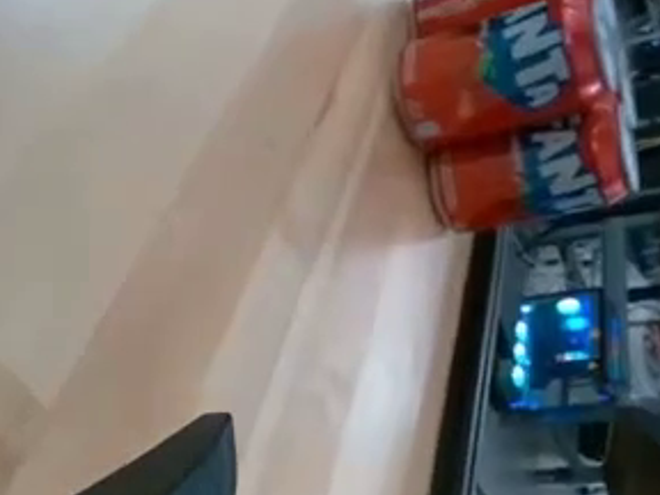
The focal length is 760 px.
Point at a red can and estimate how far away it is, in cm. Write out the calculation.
Location: (496, 79)
Edge pixels: (400, 98), (596, 49)
Size in pixels = √((596 − 400)² + (98 − 49)²) = 202 px
True size ≈ 11.7 cm
Distance = focal length × true size ÷ size in pixels = 760 × 11.7 ÷ 202 = 44.0 cm
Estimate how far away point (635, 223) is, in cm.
340.2
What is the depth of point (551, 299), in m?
3.255
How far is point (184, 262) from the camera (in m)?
0.273
